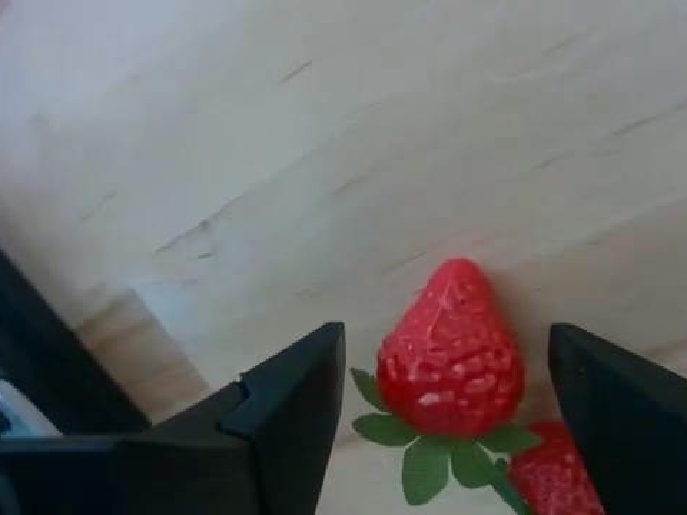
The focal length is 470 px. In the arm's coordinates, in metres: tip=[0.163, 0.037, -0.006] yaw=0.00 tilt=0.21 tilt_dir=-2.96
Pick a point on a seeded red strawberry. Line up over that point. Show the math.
Seeded red strawberry: at (450, 355)
Spot straight below the gripper: (450, 344)
Error right in the image ≈ 0.001 m
Error up in the image ≈ 0.007 m (measured parallel to the ground, though from here the point appears below the landing spot)
Image right, in the arm's axes = (cos(yaw), sin(yaw)) = (cos(0.00), sin(0.00)) = (1.000, 0.000)
Image up, in the arm's axes = (-sin(yaw), cos(yaw)) = (0.000, 1.000)
Move = error right * image right + error up * image up = 0.001 * (1.000, 0.000) + 0.007 * (0.000, 1.000) = (0.001, 0.007) m
New position = tip + move = (0.163, 0.037) + (0.001, 0.007) = (0.164, 0.044) m
Distance to move = sqrt(0.001^2 + 0.007^2) = 0.007 m
Lined up before moving (within 0.02 m)? 0.007 < 0.02, so yes
